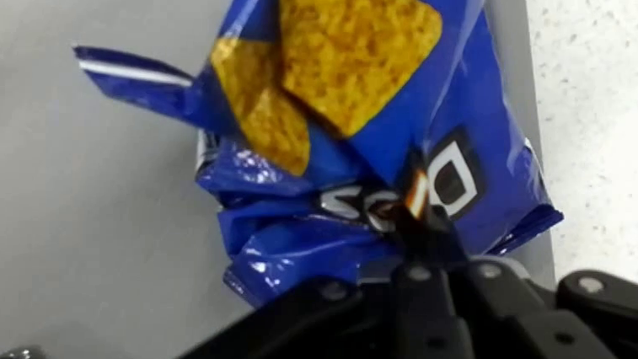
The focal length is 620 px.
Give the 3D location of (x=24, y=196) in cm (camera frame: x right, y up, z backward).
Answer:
(-10.8, -0.6, -22.2)

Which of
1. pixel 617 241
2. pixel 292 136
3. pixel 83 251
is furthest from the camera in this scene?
pixel 617 241

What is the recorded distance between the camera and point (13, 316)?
0.240 metres

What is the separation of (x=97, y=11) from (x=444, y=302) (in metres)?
0.155

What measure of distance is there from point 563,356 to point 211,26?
0.160m

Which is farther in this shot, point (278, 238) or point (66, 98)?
point (66, 98)

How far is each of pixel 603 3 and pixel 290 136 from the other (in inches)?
6.30

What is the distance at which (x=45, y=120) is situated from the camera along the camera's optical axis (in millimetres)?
213

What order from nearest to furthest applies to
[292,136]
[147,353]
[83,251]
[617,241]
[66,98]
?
[292,136]
[66,98]
[83,251]
[147,353]
[617,241]

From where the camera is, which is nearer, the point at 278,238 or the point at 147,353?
the point at 278,238

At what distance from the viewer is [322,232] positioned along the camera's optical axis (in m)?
0.152

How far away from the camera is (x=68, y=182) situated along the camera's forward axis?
0.732 ft

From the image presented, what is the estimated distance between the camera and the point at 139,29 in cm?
20.7

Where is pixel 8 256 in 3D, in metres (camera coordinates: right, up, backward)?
(-0.117, -0.029, -0.230)

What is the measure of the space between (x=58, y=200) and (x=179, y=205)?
44 millimetres

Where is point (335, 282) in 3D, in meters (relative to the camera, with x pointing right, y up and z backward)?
(0.003, -0.021, -0.122)

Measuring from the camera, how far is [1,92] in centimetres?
20.7

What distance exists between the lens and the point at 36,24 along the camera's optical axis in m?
0.201

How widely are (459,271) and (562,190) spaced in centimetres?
15.8

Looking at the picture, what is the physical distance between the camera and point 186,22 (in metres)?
0.208

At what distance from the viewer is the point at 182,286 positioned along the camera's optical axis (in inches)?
9.74

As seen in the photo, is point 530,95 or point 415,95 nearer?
point 415,95

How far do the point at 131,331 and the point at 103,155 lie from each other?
0.077 m
